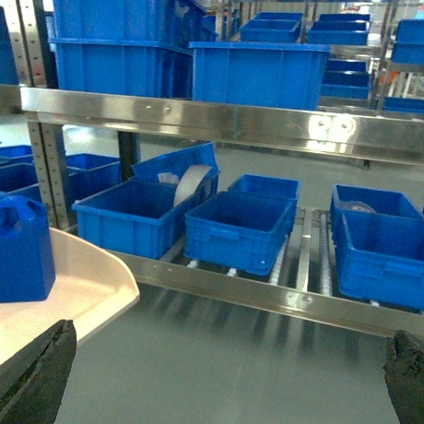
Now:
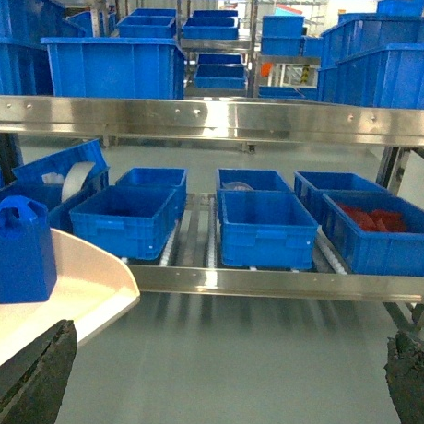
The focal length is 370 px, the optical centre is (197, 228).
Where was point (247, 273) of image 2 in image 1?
[368, 308]
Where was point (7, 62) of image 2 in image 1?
[153, 65]
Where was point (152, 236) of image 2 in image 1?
[266, 251]
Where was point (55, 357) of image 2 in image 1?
on the gripper
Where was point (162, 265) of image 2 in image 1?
[273, 282]
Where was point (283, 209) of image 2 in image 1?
[412, 239]
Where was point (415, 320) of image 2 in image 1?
out of view
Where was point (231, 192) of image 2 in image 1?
[352, 212]
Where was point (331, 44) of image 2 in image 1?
out of view
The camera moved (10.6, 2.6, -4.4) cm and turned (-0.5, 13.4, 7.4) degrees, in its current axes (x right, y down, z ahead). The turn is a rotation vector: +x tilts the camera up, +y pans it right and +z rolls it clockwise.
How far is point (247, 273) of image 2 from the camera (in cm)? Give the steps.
Same point in image 1: (368, 308)
Lens distortion: small
Without the rotation = (368, 308) rotated by (0.5, -13.4, -7.4) degrees = (279, 283)
Disparity in x = 279 - 247 = 32 px
Pixels from centre = 279 - 197 = 82 px
Depth = (focal length * move right - pixels from centre * move ahead) / disparity = (370 * 10.6 - 82 * (-4.4)) / 32 = (3922 - (-360.8)) / 32 = 4282.8 / 32 = 133.8 cm
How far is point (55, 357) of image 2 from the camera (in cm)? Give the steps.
Same point in image 1: it moves with the camera, so can't triangulate
Depth: about 8.5 cm
